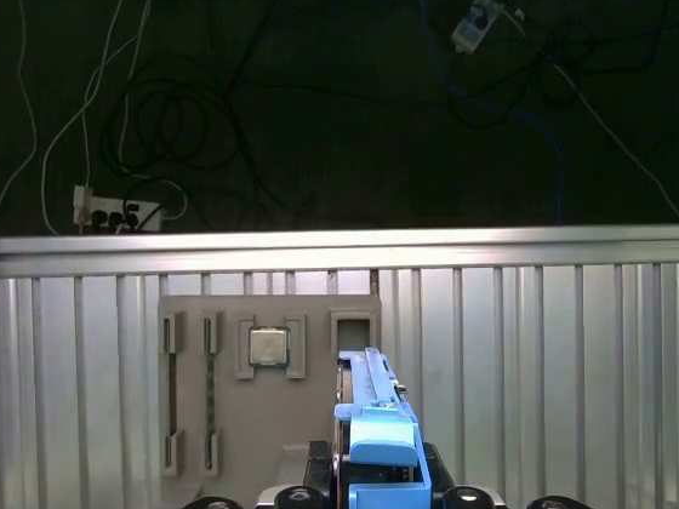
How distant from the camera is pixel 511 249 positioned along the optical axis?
0.455 m

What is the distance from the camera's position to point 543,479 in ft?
1.471

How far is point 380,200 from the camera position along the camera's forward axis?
4.206 feet

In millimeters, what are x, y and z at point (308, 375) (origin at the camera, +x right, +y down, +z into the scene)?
(-28, 112, 440)

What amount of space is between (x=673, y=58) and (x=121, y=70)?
1.484 metres

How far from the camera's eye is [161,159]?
4.190 feet

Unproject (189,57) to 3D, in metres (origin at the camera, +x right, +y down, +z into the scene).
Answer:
(-0.392, -0.516, 1.282)

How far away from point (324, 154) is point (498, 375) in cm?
93.3

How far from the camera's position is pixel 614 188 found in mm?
1296

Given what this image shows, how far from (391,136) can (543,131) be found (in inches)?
16.39

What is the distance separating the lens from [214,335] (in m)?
0.421

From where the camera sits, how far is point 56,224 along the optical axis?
127.0 centimetres

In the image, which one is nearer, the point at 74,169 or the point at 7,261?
the point at 7,261

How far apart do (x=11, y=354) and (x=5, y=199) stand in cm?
103.1

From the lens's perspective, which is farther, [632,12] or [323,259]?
[632,12]

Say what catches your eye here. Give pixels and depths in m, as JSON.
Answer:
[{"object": "grey fixture tray", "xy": [278, 438], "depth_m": 0.439}, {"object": "disk", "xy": [374, 401], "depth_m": 0.155}]

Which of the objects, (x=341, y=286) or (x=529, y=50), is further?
(x=529, y=50)

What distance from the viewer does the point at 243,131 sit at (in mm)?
1280
